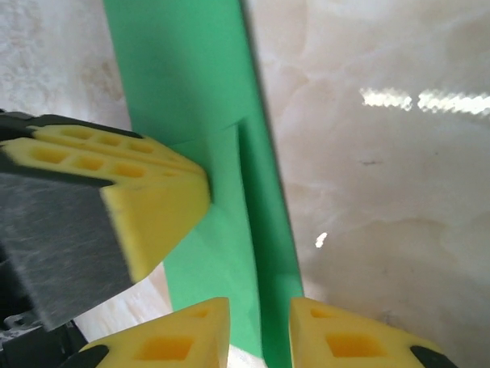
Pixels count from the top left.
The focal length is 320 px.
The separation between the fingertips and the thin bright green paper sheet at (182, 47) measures 3.8 inches.
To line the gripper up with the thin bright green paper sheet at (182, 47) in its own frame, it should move 1.1 inches to the left and 2.7 inches up.
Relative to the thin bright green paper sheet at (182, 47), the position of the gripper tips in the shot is lower.
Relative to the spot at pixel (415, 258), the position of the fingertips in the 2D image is lower.
